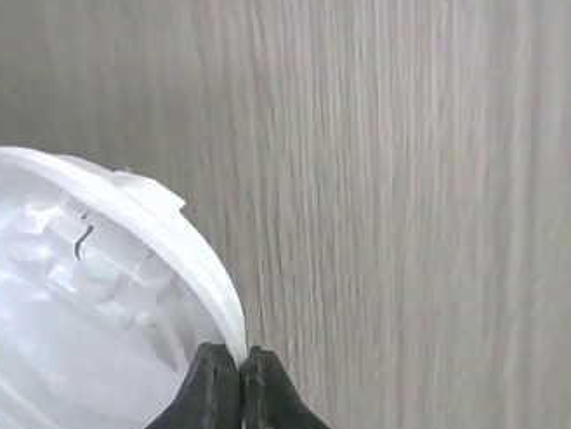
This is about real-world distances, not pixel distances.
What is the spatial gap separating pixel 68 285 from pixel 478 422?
0.190 metres

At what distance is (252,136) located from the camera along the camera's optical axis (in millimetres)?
252

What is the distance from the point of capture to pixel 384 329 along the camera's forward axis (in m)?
0.264

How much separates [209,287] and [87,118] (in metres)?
0.136

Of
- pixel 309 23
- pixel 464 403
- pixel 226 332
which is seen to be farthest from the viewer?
pixel 464 403

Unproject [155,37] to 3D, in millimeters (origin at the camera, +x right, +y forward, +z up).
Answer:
(-46, 246, 62)

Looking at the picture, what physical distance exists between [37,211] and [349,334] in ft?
0.498

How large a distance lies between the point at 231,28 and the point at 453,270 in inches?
4.79

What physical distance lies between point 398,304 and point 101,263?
149 mm

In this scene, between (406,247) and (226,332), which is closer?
(226,332)

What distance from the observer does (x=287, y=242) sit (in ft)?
0.845

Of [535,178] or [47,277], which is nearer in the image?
[47,277]

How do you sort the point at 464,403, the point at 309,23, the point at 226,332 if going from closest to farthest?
the point at 226,332 → the point at 309,23 → the point at 464,403

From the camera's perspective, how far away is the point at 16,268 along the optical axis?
0.494 feet

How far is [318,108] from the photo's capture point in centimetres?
25.3

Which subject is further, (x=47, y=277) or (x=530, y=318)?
(x=530, y=318)

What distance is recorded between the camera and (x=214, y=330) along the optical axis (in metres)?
0.140

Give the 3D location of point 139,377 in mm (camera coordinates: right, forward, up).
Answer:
(-34, 153, -38)

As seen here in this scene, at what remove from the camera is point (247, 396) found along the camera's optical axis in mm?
111

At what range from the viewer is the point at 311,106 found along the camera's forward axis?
252 millimetres

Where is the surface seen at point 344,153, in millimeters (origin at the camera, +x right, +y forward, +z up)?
(21, 255, 22)

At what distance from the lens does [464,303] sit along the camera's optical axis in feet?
0.871

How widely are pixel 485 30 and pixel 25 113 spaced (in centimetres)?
16.8
